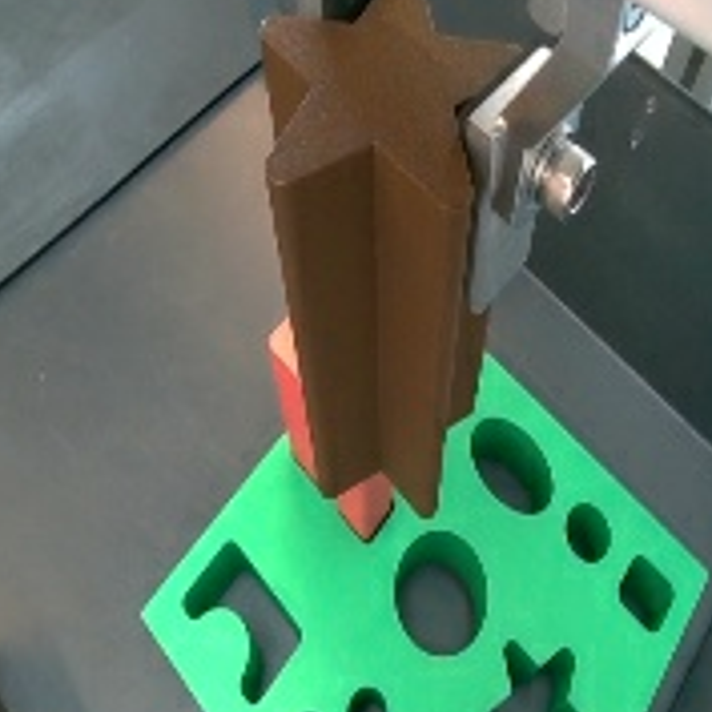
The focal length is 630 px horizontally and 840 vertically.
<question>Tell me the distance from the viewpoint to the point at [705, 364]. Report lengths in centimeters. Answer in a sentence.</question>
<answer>The point at [705, 364] sits about 41.4 cm away.</answer>
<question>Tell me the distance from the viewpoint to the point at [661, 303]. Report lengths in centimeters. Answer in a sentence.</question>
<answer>The point at [661, 303] sits about 42.2 cm away.</answer>
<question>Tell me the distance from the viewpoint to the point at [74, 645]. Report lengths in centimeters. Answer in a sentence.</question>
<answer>The point at [74, 645] sits about 40.2 cm away.</answer>
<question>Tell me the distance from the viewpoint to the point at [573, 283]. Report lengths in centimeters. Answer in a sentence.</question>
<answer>The point at [573, 283] sits about 46.9 cm away.</answer>
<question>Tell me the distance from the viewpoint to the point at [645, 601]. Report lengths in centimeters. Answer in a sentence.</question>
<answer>The point at [645, 601] sits about 38.2 cm away.</answer>
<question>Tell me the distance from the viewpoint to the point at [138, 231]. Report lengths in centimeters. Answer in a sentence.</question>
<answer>The point at [138, 231] sits about 51.7 cm away.</answer>
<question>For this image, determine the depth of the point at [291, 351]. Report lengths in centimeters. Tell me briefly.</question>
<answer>Depth: 29.9 cm.</answer>
